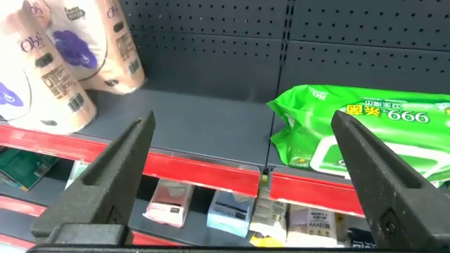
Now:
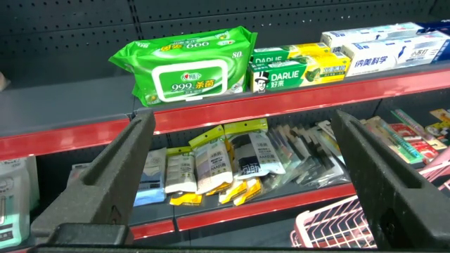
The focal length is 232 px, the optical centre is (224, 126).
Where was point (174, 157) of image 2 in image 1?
hidden
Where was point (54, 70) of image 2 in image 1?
[186, 76]
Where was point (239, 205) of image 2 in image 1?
out of view
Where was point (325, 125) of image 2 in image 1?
out of view
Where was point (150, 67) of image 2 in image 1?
[324, 133]
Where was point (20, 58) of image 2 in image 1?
[158, 54]
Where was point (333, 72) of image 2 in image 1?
out of view
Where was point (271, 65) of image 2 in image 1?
out of view
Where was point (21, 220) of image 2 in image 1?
hidden
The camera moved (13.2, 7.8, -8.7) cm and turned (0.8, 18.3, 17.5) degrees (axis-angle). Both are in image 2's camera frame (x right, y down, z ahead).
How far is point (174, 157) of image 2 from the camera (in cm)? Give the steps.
Same point in image 1: hidden, so can't triangulate
Depth ≈ 83.9 cm
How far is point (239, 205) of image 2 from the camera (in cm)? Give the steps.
Same point in image 1: out of view, so can't triangulate
Depth ≈ 82.9 cm
